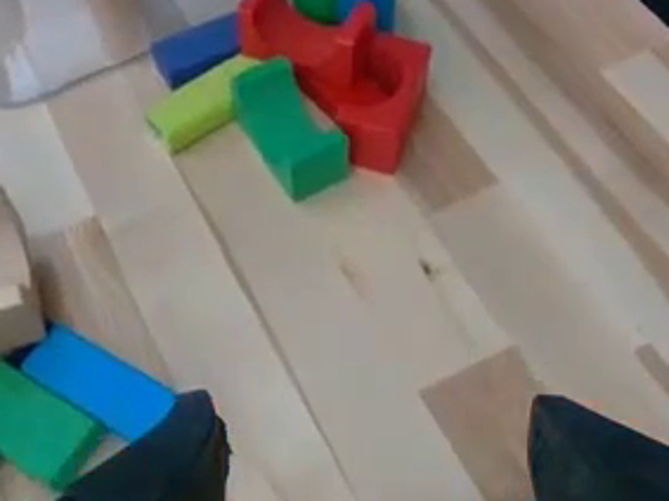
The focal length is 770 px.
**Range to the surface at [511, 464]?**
Roughly 11.7 in.

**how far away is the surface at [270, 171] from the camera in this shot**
Roughly 14.7 in.

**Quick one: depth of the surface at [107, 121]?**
Roughly 15.3 in.

